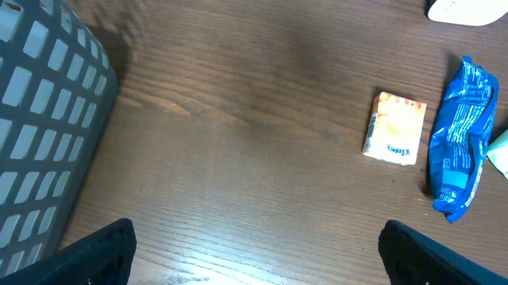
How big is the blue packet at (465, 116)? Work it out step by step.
Real size ≈ 17.4 cm
Endpoints: (443, 212), (477, 65)
Size in the image = sqrt((477 - 443)^2 + (212 - 65)^2) = 151 px
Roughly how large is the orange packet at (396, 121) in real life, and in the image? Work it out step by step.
Real size ≈ 7.5 cm
Endpoints: (388, 161), (402, 98)
Size in the image = sqrt((402 - 388)^2 + (161 - 98)^2) = 65 px
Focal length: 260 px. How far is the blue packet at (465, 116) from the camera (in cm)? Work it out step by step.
Depth = focal length * real size / size in the image = 260 * 17.4 / 151 = 30.0 cm
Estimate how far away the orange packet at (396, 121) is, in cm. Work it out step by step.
Depth = focal length * real size / size in the image = 260 * 7.5 / 65 = 30.0 cm
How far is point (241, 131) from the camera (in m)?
0.321
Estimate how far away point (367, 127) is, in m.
0.321
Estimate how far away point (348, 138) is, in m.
0.319
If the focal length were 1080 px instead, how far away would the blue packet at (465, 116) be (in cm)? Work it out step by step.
Depth = focal length * real size / size in the image = 1080 * 17.4 / 151 = 124.5 cm
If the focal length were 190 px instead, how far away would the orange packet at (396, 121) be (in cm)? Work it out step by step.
Depth = focal length * real size / size in the image = 190 * 7.5 / 65 = 21.9 cm
